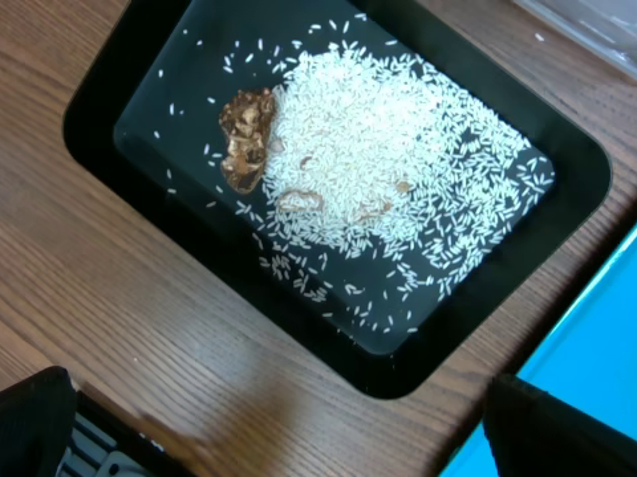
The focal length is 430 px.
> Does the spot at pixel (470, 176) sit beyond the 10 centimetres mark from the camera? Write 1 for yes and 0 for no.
1
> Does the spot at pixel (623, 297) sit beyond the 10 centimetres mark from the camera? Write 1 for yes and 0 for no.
1
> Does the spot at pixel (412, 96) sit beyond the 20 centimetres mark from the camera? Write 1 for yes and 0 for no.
1
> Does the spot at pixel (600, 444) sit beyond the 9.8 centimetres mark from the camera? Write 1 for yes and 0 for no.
0
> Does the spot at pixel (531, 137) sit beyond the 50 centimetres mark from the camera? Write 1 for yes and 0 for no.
0
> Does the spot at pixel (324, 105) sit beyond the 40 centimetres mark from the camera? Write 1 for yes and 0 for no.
0
